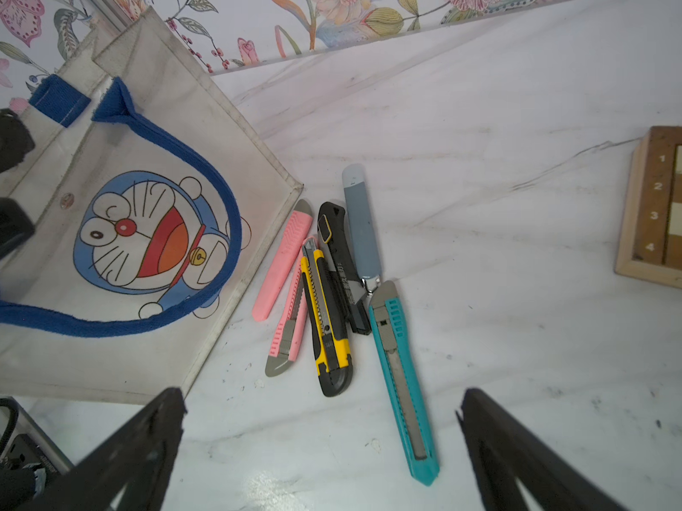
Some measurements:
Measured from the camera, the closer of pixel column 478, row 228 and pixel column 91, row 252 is pixel column 91, row 252.
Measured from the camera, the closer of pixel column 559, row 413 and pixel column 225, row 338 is pixel column 559, row 413.
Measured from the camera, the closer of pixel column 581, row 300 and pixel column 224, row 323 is pixel column 581, row 300.
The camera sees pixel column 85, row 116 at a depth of 29 centimetres.
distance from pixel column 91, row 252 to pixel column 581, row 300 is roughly 43 centimetres
